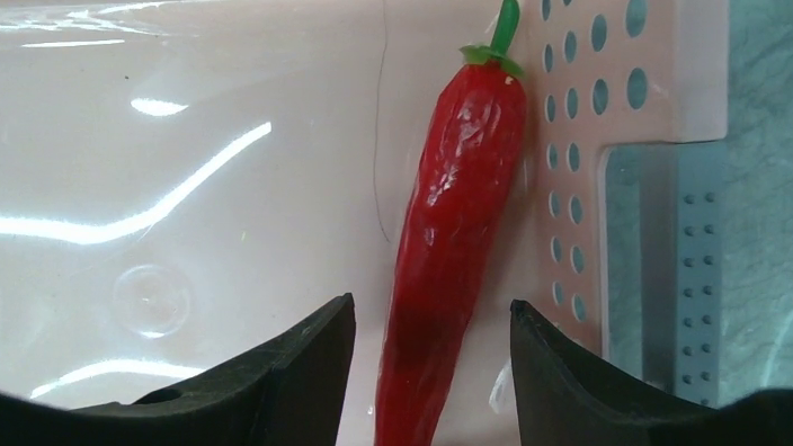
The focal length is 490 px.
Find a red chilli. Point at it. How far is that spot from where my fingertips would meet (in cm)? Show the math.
Where the fingertips would meet: pixel (430, 309), depth ≈ 14.9 cm
Red chilli: pixel (474, 132), depth ≈ 14.1 cm
Forward = object depth - fingertip depth = 14.1 - 14.9 = -0.8 cm
Right of the fingertips ≈ 1.3 cm
Down from the fingertips ≈ -5.2 cm
Total distance = √(forward² + right² + down²) = √((-0.8)² + 1.3² + (-5.2)²) = 5.4 cm
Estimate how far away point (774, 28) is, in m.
0.18
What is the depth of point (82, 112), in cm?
15.2
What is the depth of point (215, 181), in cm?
16.1
